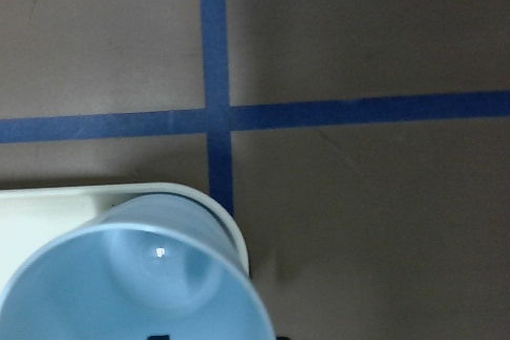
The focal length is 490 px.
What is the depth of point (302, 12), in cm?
18.8
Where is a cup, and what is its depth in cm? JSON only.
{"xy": [153, 267], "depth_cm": 21.2}
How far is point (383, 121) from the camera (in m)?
0.195
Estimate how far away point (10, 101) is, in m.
0.202
